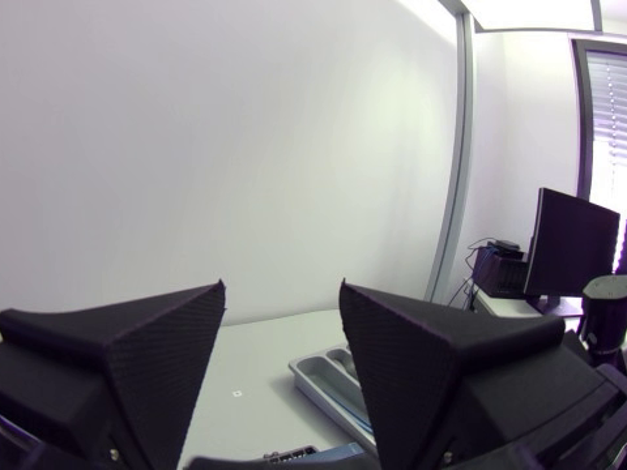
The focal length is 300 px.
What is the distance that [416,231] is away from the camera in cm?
123.2

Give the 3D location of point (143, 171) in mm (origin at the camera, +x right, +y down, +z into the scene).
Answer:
(-378, -138, 570)

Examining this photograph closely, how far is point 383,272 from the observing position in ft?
3.82

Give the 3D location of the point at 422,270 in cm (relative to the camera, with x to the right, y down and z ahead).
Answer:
(52.3, 17.6, 134.6)

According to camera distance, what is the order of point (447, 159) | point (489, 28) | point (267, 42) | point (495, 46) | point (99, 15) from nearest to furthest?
1. point (99, 15)
2. point (267, 42)
3. point (489, 28)
4. point (447, 159)
5. point (495, 46)

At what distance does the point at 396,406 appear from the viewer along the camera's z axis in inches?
2.49

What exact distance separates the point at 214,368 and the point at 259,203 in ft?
1.43

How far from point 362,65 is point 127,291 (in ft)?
3.18

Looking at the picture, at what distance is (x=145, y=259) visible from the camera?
62.2 cm

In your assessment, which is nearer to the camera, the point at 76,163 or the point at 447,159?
the point at 76,163

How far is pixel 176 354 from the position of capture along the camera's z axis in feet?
0.21

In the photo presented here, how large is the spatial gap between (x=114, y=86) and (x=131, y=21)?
16.5cm

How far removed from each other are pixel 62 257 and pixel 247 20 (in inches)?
29.42

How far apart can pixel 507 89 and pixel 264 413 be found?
7.725 ft

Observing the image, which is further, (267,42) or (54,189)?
(267,42)

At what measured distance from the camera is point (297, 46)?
0.71 m

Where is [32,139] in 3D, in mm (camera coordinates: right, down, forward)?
(-587, -192, 385)

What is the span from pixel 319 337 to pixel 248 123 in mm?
611

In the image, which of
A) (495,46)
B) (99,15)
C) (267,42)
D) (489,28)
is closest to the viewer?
(99,15)

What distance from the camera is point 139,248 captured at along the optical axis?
0.61m

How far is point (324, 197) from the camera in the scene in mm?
897

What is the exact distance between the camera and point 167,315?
0.06m

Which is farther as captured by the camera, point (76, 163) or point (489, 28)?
point (489, 28)
